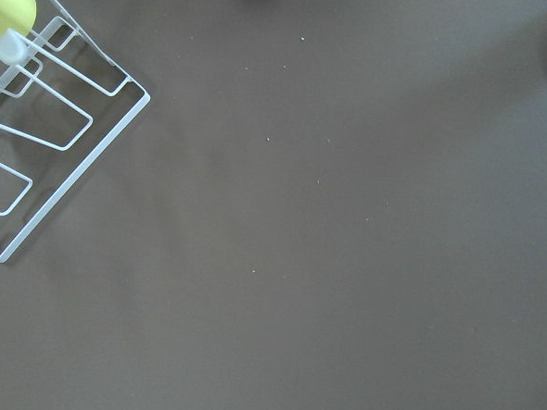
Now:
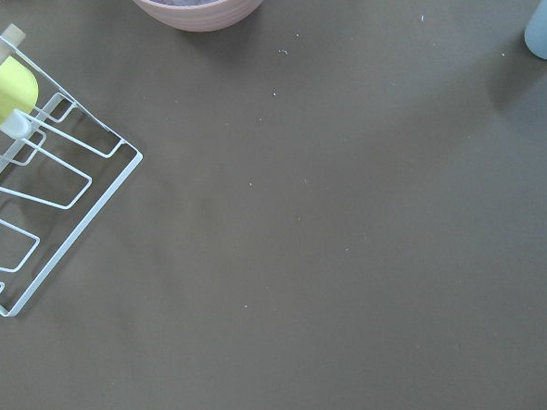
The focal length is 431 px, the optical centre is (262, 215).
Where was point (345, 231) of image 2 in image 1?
[368, 200]
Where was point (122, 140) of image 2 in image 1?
[129, 77]
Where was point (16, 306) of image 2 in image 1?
[5, 253]
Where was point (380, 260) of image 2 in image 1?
[403, 233]
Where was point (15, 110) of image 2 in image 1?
[9, 30]
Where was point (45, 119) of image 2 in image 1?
[43, 46]
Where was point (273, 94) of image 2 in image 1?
[301, 39]
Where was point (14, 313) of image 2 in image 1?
[3, 259]
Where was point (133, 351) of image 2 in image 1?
[131, 309]
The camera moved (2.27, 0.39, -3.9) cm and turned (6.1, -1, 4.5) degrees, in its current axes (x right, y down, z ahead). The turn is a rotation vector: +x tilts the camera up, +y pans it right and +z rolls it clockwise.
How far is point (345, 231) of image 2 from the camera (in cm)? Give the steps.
In image 1: (368, 200)
Lens distortion: small
With the camera's turn undone = (368, 200) rotated by (-6.1, 1, -4.5) degrees = (376, 237)
Disparity in x = 376 - 345 = 31 px
Pixels from centre = 376 - 262 = 114 px
Depth = (focal length · move right - pixels from centre · move ahead) / disparity = (431 · 2.27 - 114 · (-3.9)) / 31 = (978.37 - (-444.6)) / 31 = 1422.97 / 31 = 45.9 cm
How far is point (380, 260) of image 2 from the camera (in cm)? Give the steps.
In image 1: (403, 233)
Lens distortion: small
With the camera's turn undone = (403, 233) rotated by (-6.1, 1, -4.5) degrees = (415, 268)
Disparity in x = 415 - 380 = 35 px
Pixels from centre = 415 - 262 = 153 px
Depth = (focal length · move right - pixels from centre · move ahead) / disparity = (431 · 2.27 - 153 · (-3.9)) / 35 = (978.37 - (-596.7)) / 35 = 1575.07 / 35 = 45.0 cm
